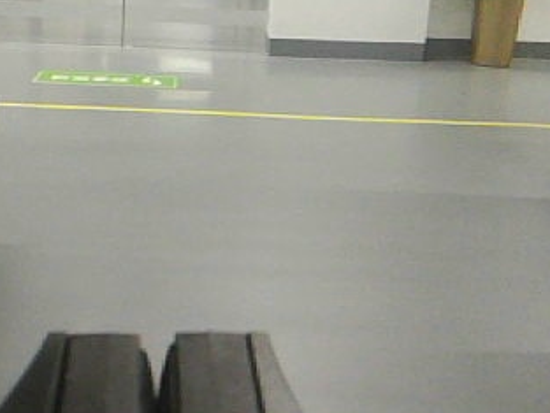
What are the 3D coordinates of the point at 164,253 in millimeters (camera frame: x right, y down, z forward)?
(-312, 137, 2470)

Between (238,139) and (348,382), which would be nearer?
(348,382)

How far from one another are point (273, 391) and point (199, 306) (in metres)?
2.10

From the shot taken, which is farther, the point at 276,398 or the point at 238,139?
the point at 238,139

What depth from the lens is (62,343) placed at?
0.11 m

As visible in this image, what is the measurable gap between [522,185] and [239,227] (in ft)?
3.81

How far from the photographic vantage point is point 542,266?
2.62 m

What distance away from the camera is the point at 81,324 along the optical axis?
2043 millimetres

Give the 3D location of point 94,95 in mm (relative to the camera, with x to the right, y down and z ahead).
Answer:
(-879, -540, 4166)

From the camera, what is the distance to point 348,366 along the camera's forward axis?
200.2cm

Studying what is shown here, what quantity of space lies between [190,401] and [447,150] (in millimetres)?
3642

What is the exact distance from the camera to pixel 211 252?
2.51 metres

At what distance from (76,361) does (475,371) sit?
79.50 inches

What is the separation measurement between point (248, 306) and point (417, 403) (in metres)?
0.50

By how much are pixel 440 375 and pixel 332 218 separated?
908 mm

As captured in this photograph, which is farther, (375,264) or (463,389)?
(375,264)

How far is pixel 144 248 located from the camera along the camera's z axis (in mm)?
2484

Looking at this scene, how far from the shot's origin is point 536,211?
306.8cm

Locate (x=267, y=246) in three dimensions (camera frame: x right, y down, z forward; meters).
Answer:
(-0.021, 0.118, 2.577)

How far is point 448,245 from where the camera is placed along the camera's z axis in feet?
8.89

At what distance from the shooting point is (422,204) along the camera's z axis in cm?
303.7

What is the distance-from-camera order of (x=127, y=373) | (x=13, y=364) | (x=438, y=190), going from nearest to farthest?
(x=127, y=373) < (x=13, y=364) < (x=438, y=190)

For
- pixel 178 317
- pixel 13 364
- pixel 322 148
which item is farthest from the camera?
pixel 322 148
